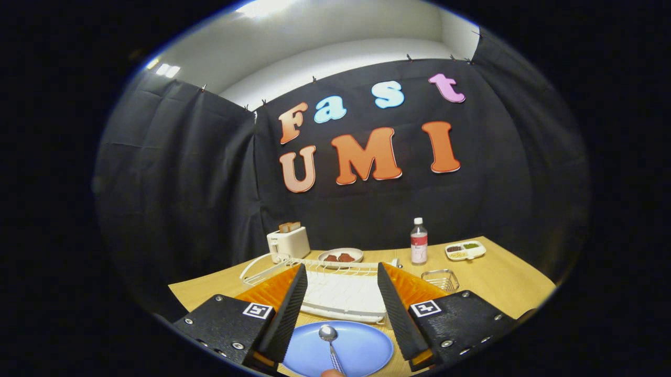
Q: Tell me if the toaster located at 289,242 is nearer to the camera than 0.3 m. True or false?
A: false
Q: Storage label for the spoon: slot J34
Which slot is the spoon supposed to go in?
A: The spoon should go in slot J34.
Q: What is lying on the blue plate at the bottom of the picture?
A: It's a metal spoon.
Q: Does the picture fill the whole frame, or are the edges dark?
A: The edges are dark, with the scene showing inside a rounded fisheye view.
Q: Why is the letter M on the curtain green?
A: The M on the curtain isn't green; it's orange.
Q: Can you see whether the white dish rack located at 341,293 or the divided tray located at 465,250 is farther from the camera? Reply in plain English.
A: The divided tray, by depth.
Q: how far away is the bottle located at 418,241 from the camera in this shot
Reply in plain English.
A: The camera is 0.488 m from the bottle located at 418,241.
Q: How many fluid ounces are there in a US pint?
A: There are 16 US fluid ounces in a US pint.
